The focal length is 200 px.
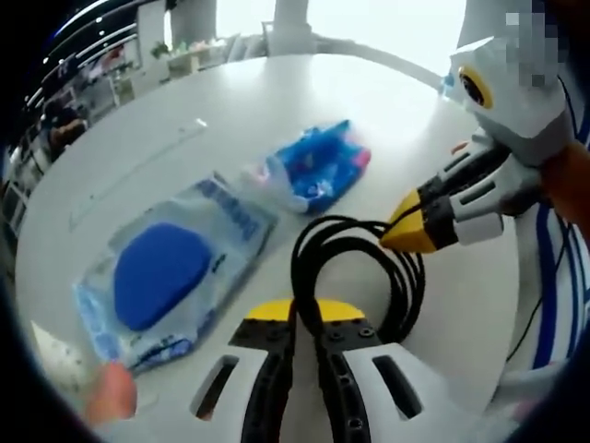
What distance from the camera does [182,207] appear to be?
15.9 centimetres

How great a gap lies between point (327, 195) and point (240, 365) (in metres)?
0.160

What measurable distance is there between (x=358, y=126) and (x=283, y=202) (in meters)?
0.220

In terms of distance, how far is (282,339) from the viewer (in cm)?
6.7

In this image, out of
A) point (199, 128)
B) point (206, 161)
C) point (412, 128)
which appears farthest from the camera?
point (412, 128)

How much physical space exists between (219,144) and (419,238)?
26.1cm

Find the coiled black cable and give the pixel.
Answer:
(355, 277)

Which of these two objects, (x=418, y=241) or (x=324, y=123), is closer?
(x=418, y=241)

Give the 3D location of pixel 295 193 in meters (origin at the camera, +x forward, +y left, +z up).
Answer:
(0.179, 0.007, 0.022)

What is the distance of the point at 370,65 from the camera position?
3.144 ft

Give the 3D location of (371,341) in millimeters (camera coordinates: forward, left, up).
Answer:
(61, -27, -48)

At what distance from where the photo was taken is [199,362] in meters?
0.098

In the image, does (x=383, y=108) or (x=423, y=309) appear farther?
(x=383, y=108)

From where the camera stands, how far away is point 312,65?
0.665 m

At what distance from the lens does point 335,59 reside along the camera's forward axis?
90.3cm

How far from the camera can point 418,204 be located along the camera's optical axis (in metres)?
0.128

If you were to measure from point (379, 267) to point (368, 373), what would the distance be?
12.3 centimetres

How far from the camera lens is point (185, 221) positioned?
152mm
